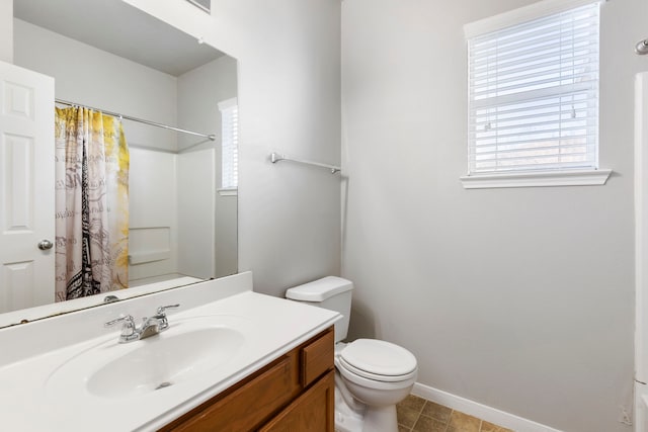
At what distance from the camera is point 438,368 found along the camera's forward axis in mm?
1839

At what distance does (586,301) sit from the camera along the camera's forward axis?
4.72 ft

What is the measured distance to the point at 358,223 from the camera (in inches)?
83.4

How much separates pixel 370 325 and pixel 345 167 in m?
1.16

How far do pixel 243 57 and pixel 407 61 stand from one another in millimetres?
1058

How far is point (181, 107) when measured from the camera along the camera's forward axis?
3.85 feet

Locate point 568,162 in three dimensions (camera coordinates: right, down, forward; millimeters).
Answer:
(1232, -270, 1475)

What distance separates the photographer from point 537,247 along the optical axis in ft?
5.08

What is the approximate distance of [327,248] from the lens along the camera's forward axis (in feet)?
6.75

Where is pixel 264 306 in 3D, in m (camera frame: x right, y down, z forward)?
(-0.25, 0.38, 1.24)

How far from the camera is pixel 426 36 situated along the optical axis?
182 cm

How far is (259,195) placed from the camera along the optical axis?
1.53m

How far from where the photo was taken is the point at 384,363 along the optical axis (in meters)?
1.44

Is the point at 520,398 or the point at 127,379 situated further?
the point at 520,398

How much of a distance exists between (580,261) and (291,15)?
80.8 inches

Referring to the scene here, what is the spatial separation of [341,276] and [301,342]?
1.27 meters

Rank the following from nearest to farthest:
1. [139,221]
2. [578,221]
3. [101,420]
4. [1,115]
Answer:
[101,420]
[1,115]
[139,221]
[578,221]

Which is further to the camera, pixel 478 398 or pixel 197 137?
pixel 478 398

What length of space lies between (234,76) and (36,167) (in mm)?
861

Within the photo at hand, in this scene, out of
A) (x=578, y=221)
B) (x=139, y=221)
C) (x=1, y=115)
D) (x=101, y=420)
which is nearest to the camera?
(x=101, y=420)

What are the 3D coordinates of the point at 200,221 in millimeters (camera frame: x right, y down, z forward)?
(-536, 22, 1275)

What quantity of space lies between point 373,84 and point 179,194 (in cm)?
150
